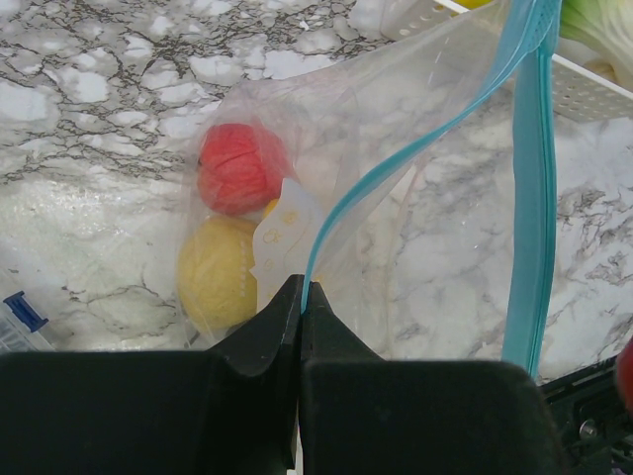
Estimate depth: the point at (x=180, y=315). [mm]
308 mm
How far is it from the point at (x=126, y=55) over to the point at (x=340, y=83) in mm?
169 mm
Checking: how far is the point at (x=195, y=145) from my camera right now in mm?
300 mm
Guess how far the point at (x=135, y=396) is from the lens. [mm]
31 mm
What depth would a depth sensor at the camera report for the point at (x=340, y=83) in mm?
334 mm
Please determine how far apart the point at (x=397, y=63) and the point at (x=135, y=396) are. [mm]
374 mm
